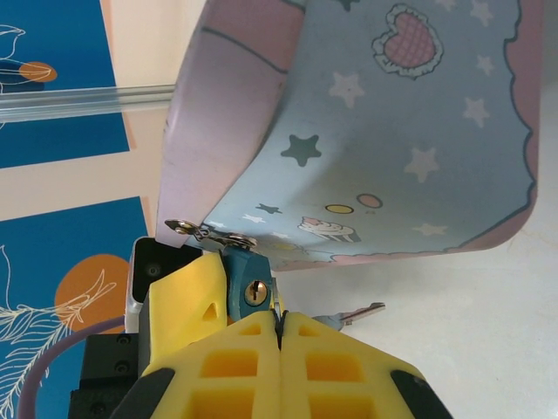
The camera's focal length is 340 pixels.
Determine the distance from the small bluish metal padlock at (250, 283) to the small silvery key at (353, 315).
16.8 cm
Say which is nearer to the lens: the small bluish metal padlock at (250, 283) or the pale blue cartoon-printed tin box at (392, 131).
The pale blue cartoon-printed tin box
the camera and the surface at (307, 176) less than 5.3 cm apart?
No
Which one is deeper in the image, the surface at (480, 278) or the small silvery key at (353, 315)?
The small silvery key at (353, 315)
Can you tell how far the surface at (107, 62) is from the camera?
67.2 cm
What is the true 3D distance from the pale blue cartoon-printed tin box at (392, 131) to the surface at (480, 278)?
11.4 cm
